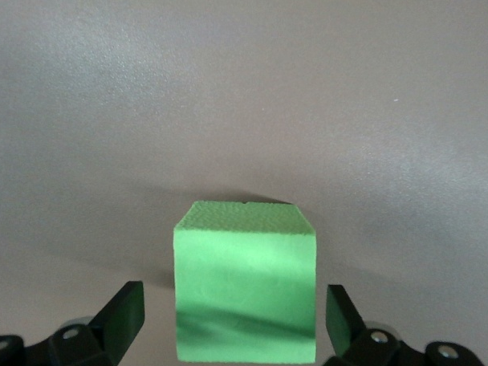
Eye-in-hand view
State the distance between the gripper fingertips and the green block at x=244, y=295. It measures 1.4 in.
